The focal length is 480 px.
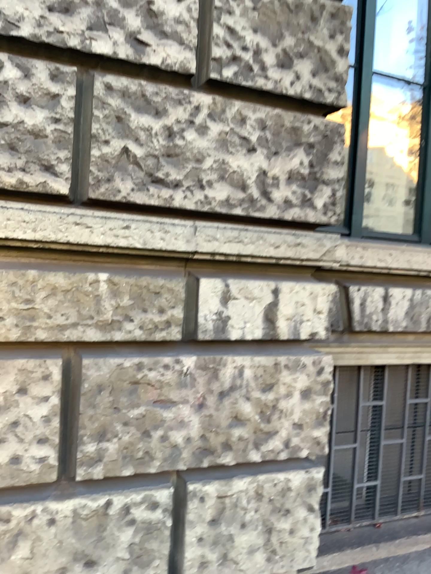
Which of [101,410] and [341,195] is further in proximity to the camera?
[341,195]

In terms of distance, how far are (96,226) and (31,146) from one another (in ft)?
1.12

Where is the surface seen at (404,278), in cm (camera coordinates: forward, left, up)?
(269, -106, 2)

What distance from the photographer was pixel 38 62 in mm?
1626

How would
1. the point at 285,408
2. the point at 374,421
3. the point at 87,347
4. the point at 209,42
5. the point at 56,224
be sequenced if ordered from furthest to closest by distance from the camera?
1. the point at 374,421
2. the point at 285,408
3. the point at 209,42
4. the point at 87,347
5. the point at 56,224

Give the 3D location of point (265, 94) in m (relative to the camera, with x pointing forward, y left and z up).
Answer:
(1.98, -0.21, 0.77)

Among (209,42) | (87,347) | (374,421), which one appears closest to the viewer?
(87,347)

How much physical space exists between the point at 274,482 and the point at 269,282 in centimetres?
86

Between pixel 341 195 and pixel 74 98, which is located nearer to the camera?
pixel 74 98

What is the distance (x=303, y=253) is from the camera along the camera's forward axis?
6.63 ft

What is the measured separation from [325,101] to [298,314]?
3.03 ft

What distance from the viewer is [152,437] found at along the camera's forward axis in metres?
1.83

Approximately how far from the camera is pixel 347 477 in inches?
111

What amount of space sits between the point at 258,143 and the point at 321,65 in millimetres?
460

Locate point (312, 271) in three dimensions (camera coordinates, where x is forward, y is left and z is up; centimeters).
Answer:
(235, -48, 5)

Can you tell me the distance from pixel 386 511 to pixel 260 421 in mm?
1499

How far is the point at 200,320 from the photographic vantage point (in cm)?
190

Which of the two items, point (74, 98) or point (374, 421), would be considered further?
point (374, 421)

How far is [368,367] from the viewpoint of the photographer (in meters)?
2.83

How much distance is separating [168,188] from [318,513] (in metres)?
1.90

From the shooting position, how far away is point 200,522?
6.34ft

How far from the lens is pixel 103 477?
1.77 metres

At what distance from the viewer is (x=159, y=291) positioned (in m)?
1.82
